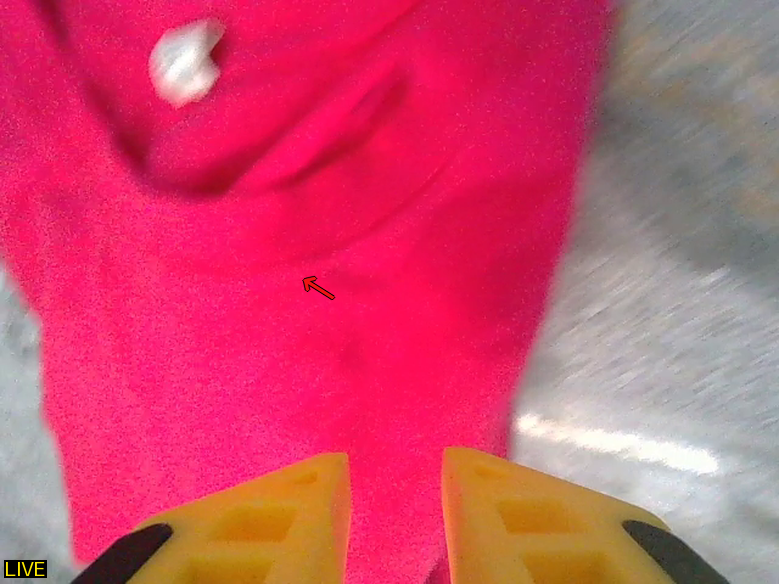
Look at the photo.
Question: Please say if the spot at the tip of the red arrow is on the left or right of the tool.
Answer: Left.

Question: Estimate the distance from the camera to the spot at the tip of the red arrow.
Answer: 152 mm.

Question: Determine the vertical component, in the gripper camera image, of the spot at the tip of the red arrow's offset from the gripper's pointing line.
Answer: Up by 11 mm.

